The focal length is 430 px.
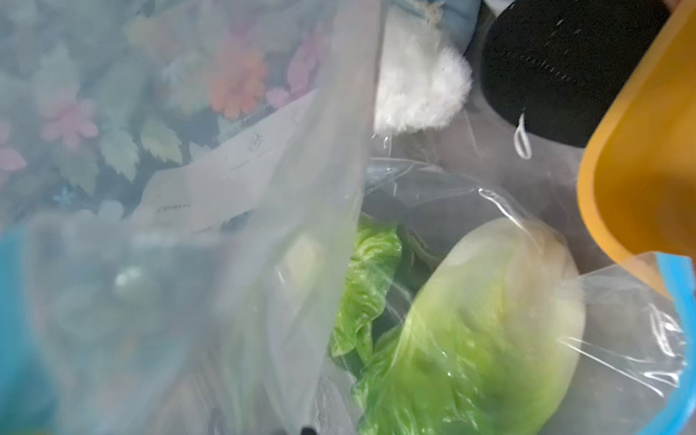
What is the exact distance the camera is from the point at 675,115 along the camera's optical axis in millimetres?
269

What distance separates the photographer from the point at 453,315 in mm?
279

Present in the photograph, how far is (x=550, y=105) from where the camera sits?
26.4 cm

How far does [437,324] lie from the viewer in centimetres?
28.1

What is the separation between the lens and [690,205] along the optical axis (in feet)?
0.913

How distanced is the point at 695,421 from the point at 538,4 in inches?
9.16

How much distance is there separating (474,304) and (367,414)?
99 millimetres

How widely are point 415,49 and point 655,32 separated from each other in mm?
147

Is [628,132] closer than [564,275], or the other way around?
[628,132]

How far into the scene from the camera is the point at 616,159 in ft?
0.849

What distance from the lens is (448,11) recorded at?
34.0cm

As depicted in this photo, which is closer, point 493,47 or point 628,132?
point 628,132

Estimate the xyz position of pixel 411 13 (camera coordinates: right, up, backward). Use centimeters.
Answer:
(4.7, 15.0, -34.5)

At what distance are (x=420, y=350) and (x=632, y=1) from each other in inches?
8.33

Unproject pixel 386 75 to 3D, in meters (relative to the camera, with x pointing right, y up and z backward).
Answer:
(0.028, 0.107, -0.351)

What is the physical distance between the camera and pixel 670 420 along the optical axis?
22.0cm
